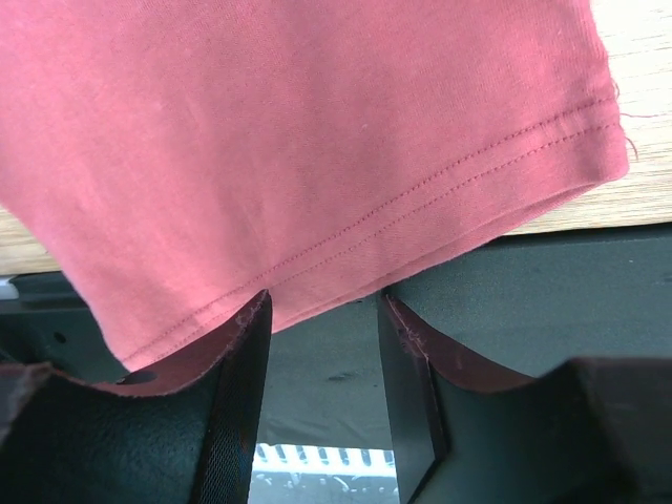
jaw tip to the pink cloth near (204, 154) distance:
66 mm
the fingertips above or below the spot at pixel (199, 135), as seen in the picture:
below
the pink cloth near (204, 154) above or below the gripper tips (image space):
above
